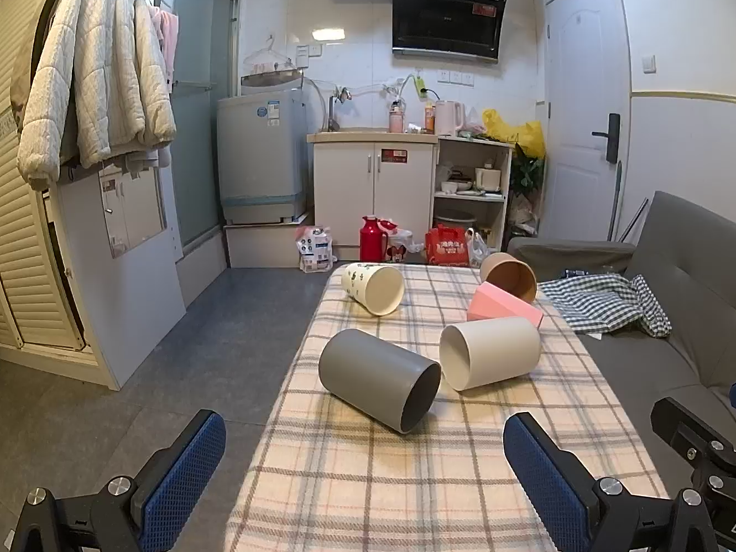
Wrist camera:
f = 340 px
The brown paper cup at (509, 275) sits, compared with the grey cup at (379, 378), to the right in the photo.
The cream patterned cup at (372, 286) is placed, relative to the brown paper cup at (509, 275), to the left in this shot.
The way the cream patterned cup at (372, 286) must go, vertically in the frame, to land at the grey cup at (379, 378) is down.
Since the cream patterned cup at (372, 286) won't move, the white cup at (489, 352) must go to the left in the image to meet it.
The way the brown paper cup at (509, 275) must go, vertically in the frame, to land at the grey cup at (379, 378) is down.
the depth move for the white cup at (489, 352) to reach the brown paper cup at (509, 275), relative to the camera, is farther
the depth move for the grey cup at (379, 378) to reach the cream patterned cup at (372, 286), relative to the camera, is farther
